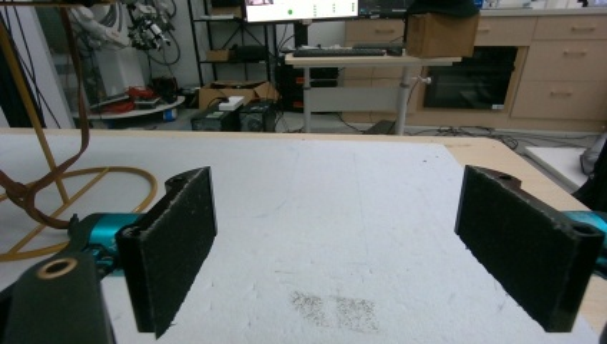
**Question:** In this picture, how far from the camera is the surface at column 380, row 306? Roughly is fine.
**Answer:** Looks like 8in.

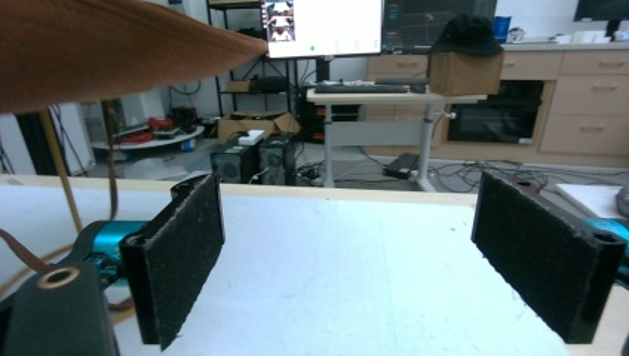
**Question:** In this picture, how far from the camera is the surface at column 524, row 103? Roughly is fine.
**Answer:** Looks like 94in.

